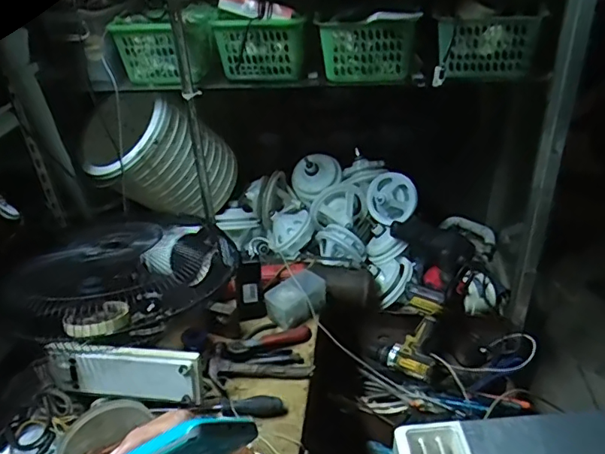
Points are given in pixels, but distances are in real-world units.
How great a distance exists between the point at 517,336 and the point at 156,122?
1032mm

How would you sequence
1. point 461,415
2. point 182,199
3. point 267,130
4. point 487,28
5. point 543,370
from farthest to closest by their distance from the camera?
1. point 267,130
2. point 543,370
3. point 182,199
4. point 461,415
5. point 487,28

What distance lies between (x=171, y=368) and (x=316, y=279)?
40.3 cm

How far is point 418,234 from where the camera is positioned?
56.83 inches

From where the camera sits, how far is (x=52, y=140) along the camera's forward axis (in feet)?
4.02

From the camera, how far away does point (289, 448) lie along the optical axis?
922mm

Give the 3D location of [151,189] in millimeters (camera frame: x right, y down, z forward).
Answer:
(-377, -93, 1314)

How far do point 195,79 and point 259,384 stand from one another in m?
0.67

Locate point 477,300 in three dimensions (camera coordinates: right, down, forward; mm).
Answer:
(452, 189, 1360)

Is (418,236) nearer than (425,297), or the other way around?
(425,297)

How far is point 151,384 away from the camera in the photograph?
3.131 ft

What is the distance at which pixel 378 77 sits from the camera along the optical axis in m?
1.10

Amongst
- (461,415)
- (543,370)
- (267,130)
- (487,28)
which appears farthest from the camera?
(267,130)

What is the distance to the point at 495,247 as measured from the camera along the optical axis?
1674 millimetres

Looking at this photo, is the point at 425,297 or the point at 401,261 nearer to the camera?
the point at 425,297

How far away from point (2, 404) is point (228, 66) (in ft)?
2.87

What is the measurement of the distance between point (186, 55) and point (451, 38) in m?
0.54

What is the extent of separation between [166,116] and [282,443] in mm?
773

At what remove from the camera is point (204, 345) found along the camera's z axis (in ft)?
3.73

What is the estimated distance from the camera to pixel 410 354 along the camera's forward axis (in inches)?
51.33

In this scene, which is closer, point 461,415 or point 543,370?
point 461,415

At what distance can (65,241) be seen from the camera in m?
1.18

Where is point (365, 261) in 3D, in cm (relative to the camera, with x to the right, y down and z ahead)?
(17.9, 9.9, 149.8)
